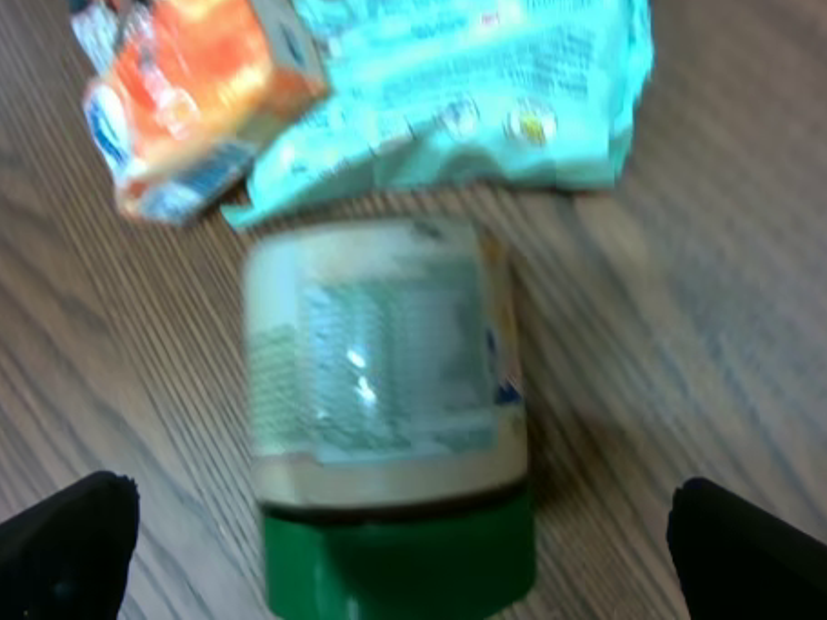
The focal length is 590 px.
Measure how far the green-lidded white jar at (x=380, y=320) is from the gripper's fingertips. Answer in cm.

3.7 centimeters.

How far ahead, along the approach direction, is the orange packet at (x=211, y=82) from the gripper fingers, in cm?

9.1 centimeters.

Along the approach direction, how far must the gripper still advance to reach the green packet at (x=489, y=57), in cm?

9.1 centimeters.

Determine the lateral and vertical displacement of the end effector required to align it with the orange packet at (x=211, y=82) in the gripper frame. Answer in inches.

Left 2.0 inches, up 2.2 inches.

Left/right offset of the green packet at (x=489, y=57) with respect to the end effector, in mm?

Right 21 millimeters.

